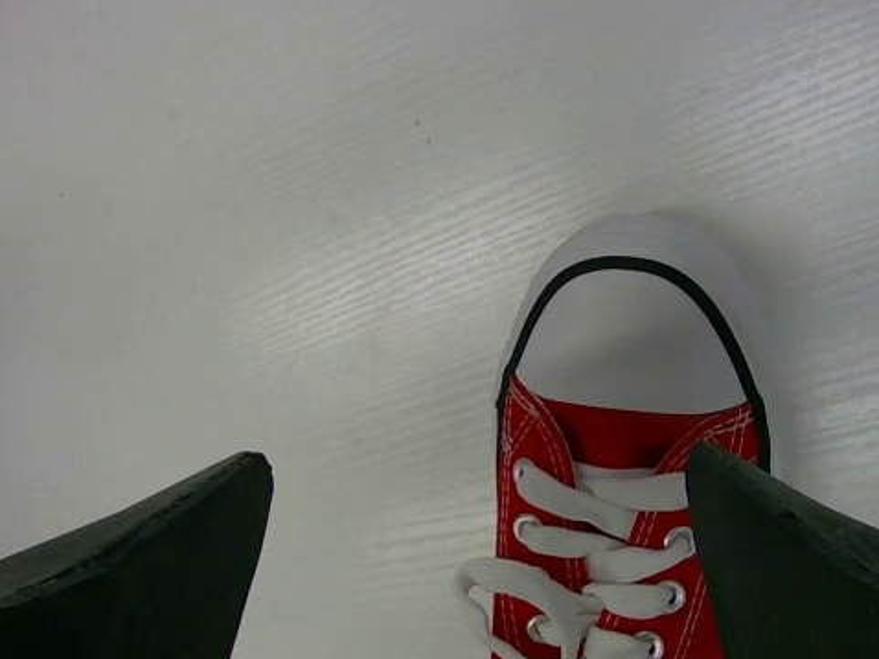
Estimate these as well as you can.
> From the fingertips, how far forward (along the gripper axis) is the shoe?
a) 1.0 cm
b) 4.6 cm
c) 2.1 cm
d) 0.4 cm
b) 4.6 cm
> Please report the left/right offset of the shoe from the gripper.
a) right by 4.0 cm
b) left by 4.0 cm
a) right by 4.0 cm
